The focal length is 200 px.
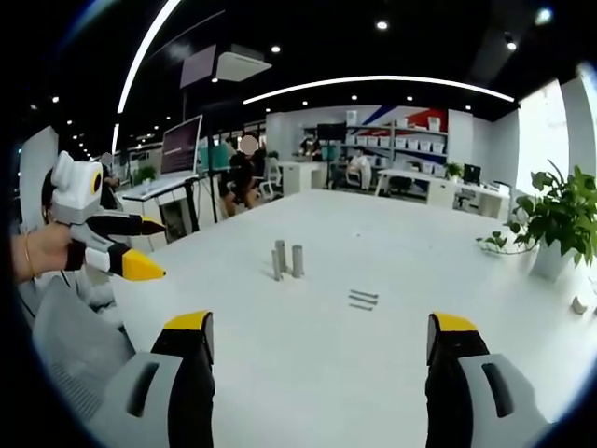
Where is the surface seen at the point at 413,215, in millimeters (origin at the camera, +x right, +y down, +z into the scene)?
(444, -54, 775)

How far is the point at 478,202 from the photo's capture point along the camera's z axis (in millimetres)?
2760

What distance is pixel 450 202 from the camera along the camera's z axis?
235.6 cm

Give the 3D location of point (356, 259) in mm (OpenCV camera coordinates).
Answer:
(107, 73, 448)

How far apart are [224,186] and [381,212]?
7.011ft

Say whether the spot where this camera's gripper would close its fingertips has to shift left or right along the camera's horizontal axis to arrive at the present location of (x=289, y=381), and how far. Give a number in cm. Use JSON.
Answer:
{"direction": "left", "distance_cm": 2.9}

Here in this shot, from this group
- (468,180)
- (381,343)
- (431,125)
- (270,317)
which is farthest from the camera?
(431,125)

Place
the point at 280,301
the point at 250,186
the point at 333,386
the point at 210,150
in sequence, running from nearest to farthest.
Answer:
the point at 333,386 → the point at 280,301 → the point at 210,150 → the point at 250,186

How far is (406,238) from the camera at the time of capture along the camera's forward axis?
1.820 ft

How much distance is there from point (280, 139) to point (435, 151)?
4.490 meters

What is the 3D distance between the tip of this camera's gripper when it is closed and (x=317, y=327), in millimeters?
163

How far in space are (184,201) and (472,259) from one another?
247.8 cm

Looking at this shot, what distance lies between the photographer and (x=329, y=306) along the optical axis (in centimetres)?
30.6

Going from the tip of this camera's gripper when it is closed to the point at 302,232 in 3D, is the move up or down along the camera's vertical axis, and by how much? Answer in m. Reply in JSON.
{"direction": "up", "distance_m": 0.046}

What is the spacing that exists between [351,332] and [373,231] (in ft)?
1.327

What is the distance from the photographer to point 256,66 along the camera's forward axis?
2327 mm

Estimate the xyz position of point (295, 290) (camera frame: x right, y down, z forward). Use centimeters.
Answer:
(-2.8, 11.4, 34.5)

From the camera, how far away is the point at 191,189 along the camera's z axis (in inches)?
32.14

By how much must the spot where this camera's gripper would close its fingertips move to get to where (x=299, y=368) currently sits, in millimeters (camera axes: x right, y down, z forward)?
(-18, 110, 72)

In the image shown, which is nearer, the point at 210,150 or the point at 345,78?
the point at 210,150

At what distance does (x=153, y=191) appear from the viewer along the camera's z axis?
1.602 feet

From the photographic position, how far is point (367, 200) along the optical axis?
994mm

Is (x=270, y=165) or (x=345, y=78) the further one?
(x=345, y=78)

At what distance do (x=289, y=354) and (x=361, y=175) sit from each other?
432.0 centimetres

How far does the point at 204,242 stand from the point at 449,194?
9.828 feet

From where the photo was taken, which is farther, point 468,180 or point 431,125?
point 431,125

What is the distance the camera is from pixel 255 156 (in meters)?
2.350
